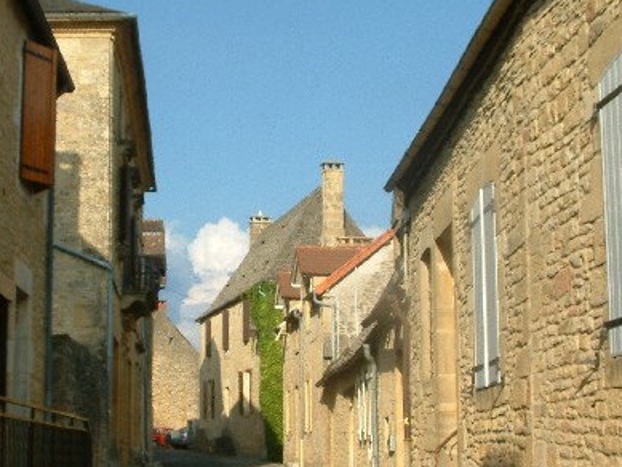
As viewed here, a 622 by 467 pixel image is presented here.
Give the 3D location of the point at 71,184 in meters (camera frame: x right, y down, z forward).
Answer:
(-4.20, -0.86, 20.57)

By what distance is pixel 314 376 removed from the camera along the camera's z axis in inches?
1174

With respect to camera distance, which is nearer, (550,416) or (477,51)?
(550,416)

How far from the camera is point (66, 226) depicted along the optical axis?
20.4 meters

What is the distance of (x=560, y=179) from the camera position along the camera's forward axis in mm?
7811

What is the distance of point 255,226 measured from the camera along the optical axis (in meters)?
52.5

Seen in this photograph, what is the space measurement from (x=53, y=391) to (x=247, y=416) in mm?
26912

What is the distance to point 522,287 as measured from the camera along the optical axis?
28.4 feet

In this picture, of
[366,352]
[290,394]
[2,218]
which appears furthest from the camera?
[290,394]

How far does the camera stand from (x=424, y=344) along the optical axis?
12.9 metres

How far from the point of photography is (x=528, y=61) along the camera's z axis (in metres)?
8.66

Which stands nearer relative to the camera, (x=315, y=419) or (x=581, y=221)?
(x=581, y=221)

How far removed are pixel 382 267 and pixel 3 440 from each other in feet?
64.4

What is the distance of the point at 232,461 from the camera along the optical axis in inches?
1458

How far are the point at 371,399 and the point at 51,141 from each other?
7.59 meters

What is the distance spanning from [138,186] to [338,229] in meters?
15.2

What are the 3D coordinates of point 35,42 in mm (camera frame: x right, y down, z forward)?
(-3191, -2217, 13679)

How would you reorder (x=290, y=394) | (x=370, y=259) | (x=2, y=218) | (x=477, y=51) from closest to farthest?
(x=477, y=51) → (x=2, y=218) → (x=370, y=259) → (x=290, y=394)

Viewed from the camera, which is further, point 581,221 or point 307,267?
point 307,267

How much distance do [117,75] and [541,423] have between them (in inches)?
613

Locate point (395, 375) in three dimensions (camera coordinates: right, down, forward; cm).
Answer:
(117, 195, 1630)

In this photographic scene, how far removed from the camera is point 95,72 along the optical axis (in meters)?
21.1

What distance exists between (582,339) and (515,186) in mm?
1881
